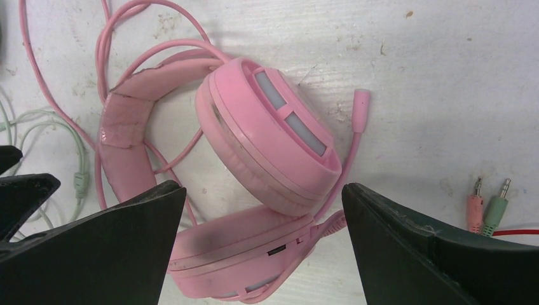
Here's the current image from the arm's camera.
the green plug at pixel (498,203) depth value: 184 millimeters
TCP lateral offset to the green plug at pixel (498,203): 159 millimeters right
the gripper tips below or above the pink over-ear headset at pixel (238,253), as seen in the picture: above
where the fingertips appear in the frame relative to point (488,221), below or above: above
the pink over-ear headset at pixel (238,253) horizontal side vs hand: left
